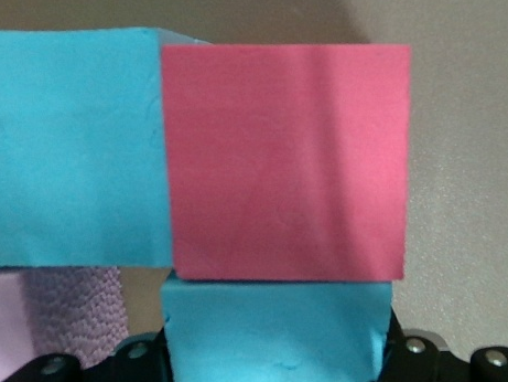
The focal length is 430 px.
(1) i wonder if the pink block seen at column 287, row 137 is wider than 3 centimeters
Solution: Yes.
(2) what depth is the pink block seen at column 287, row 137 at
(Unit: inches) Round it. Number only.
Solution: 4
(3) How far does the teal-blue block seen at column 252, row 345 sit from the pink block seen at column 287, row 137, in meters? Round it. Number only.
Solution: 0.05
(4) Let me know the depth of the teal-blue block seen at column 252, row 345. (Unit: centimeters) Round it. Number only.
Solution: 11
